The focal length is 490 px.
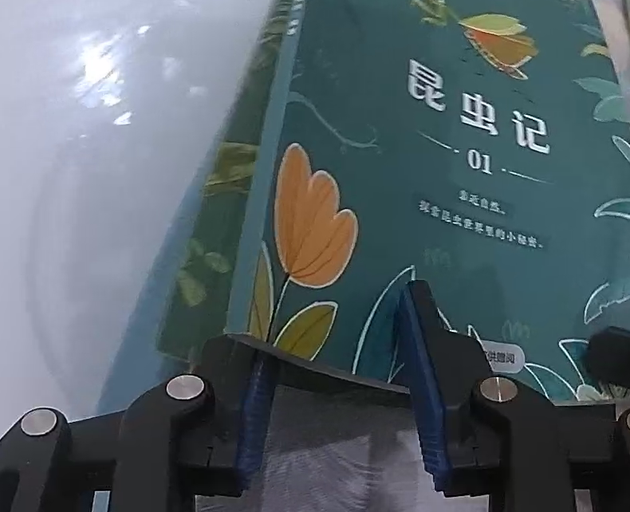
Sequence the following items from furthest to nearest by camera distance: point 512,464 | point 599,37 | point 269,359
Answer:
point 599,37, point 269,359, point 512,464

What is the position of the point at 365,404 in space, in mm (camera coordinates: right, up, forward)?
(14, -43, 137)

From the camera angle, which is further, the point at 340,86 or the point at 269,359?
the point at 340,86

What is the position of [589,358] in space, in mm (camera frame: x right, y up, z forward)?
(89, -37, 141)

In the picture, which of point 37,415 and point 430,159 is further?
point 430,159

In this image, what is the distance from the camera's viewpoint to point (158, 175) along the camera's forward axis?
13.6 centimetres

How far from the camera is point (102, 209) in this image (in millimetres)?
129

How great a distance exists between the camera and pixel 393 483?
134mm

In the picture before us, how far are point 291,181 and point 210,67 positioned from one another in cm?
6.5

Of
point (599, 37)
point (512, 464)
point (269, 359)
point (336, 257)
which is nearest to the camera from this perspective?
point (512, 464)

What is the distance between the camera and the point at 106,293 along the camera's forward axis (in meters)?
0.124

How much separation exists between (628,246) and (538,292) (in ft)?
0.162

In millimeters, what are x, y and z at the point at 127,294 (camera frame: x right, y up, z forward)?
(-50, -12, 125)

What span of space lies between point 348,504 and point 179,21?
16.3 cm

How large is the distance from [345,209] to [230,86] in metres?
0.061

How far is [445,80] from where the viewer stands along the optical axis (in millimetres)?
163

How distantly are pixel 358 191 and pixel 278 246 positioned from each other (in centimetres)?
3.5

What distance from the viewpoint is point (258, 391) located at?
0.088m

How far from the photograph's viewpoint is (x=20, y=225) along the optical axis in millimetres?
120

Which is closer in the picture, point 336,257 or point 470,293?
point 336,257

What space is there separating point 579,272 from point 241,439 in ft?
0.437

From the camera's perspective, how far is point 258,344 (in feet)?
0.307

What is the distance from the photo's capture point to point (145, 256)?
12.9cm
